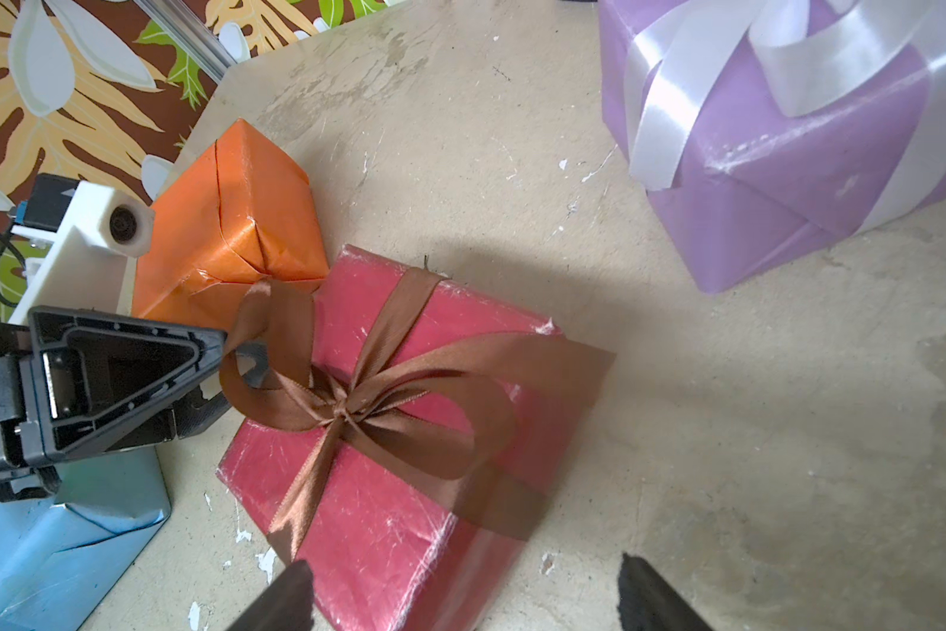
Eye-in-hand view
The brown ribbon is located 49 mm from the end effector's fingertips.
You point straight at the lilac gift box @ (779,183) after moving 109 mm to the right and 75 mm up.
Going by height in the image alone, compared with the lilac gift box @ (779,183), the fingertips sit lower.
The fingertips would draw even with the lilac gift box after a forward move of 87 mm.
